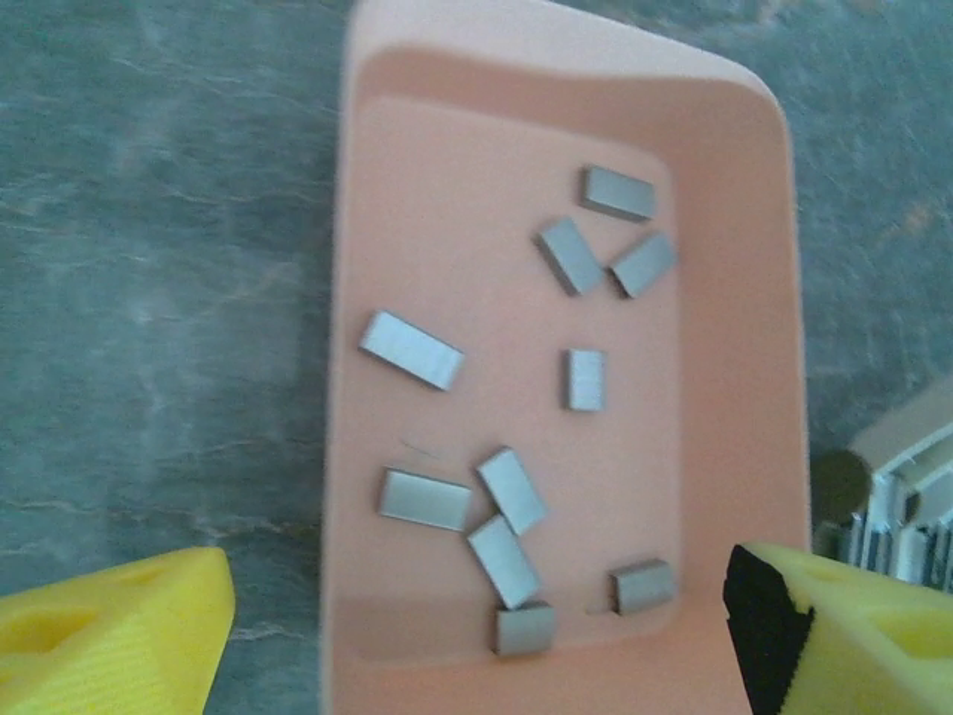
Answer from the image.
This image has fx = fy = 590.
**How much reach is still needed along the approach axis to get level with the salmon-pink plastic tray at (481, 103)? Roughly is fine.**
About 0.13 meters.

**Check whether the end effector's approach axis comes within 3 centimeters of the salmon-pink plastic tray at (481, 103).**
Nope.

